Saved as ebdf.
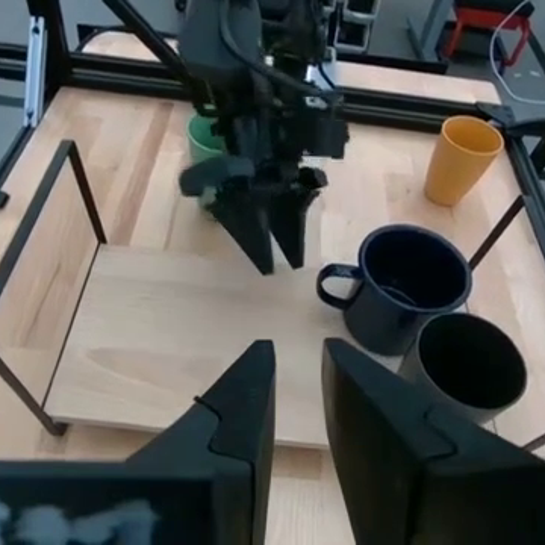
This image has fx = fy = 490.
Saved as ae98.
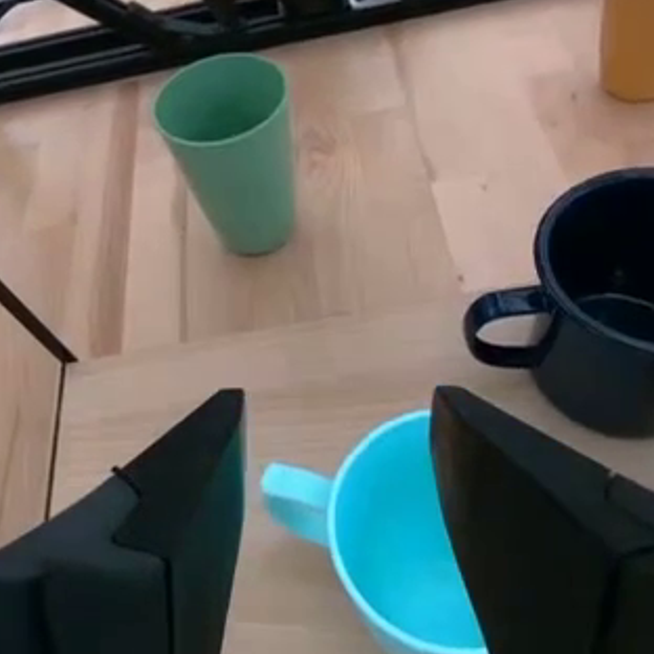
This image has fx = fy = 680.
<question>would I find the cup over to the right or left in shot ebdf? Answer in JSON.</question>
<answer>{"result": "right"}</answer>
